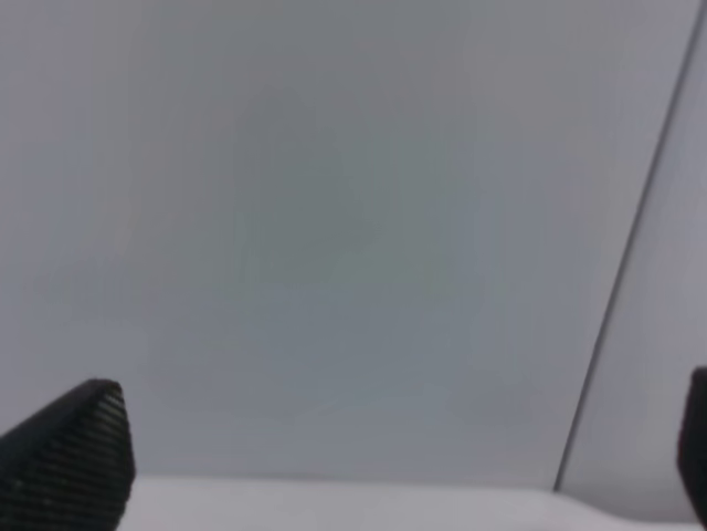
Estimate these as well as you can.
[request] In this image, is point <283, 509> over 20 centimeters away from the camera?
[reply] Yes.
